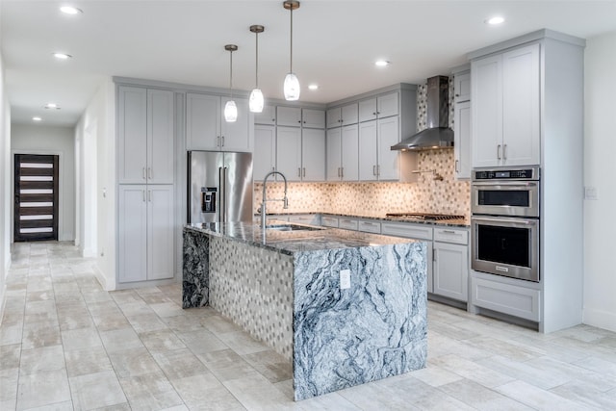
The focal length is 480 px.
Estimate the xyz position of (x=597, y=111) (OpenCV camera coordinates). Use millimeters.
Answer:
(2508, -818, 4129)

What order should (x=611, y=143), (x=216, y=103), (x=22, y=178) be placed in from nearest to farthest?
(x=611, y=143)
(x=216, y=103)
(x=22, y=178)

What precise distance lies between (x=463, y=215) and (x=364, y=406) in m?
3.28

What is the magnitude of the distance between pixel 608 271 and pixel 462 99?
2096 millimetres

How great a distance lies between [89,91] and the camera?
6500 mm

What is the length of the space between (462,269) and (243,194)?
294cm

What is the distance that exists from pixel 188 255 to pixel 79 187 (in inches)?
216

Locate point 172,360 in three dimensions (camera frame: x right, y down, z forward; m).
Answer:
(-0.96, 1.09, 3.36)

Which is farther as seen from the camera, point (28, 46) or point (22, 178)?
point (22, 178)

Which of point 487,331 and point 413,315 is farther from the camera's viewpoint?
point 487,331

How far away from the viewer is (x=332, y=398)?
109 inches

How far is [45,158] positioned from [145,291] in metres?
6.56

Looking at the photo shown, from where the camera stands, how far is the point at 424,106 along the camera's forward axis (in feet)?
19.3

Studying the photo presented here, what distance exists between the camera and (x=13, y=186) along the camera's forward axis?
10.3 m

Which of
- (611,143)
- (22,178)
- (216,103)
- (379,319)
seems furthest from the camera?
(22,178)

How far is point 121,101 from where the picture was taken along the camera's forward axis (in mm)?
5621

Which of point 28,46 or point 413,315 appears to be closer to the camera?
point 413,315

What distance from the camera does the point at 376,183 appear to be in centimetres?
659

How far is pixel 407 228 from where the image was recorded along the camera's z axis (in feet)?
17.4

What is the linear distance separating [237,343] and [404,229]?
2437 millimetres

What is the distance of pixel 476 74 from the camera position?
4.51 metres

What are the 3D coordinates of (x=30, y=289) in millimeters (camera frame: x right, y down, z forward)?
(-3323, 1002, 5699)

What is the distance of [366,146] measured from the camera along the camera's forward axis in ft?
21.0
